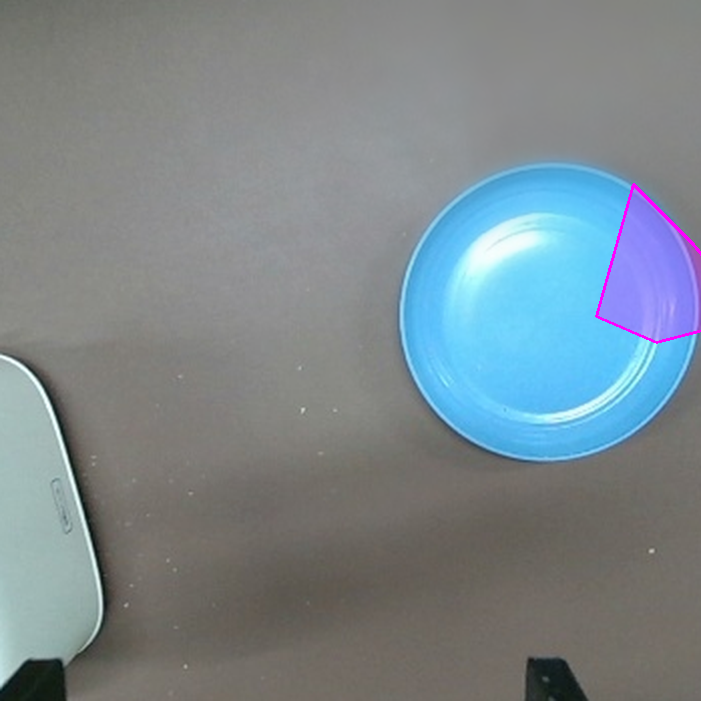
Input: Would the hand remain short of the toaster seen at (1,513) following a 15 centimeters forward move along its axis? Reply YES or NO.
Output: YES
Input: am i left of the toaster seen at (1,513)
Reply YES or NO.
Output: NO
